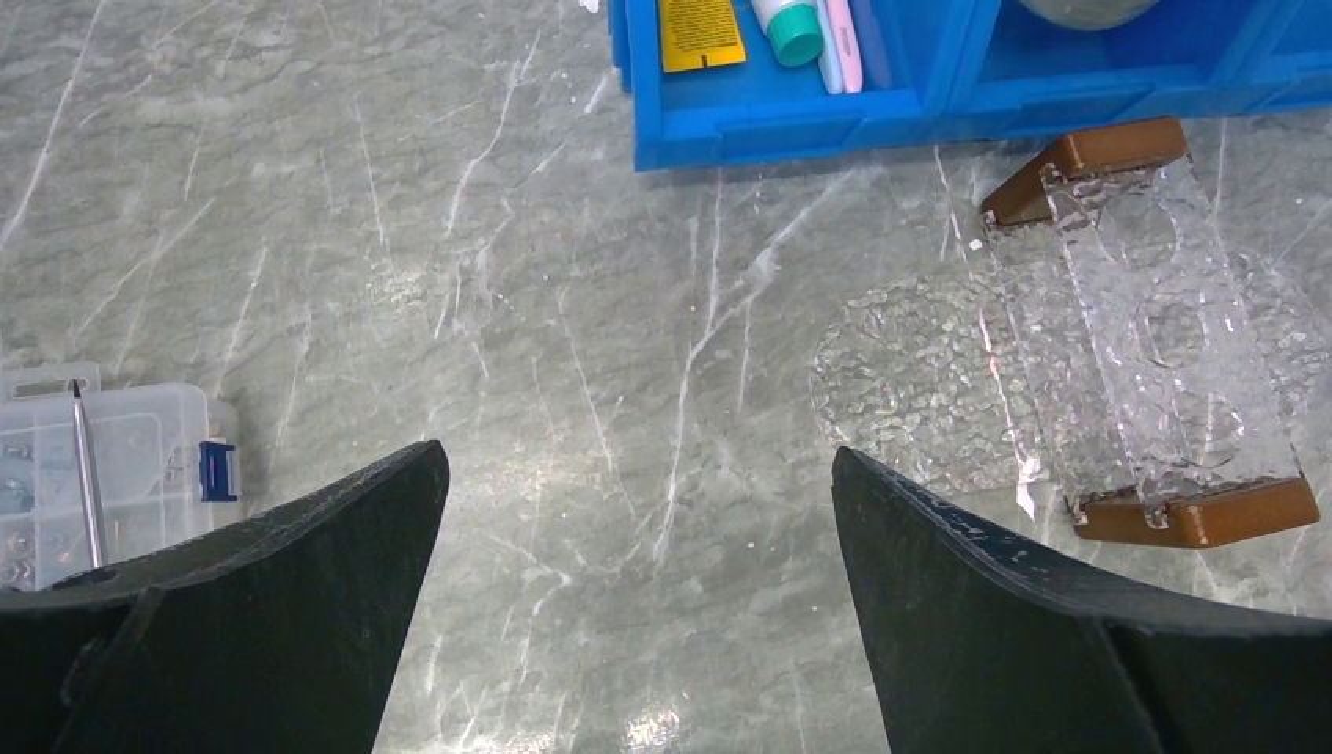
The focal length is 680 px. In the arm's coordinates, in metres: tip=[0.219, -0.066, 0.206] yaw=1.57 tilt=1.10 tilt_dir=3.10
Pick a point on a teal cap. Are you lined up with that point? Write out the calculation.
Teal cap: pixel (801, 51)
Spot straight below the gripper: (620, 497)
Offset right in the picture ≈ 0.093 m
Offset up in the picture ≈ 0.242 m
Picture right, in the arm's axes = (cos(yaw), sin(yaw)) = (cos(1.57), sin(1.57)) = (0.001, 1.000)
Picture up, in the arm's axes = (-sin(yaw), cos(yaw)) = (-1.000, 0.001)
Move = offset right × picture right + offset up × picture up = 0.093 × (0.001, 1.000) + 0.242 × (-1.000, 0.001) = (-0.242, 0.093) m
Goal = tip + move = (0.219, -0.066) + (-0.242, 0.093) = (-0.023, 0.027) m
Distance to move = √((-0.242)² + 0.093²) = 0.259 m
Lined up (within 0.02 m)? 0.259 ≥ 0.02, so no
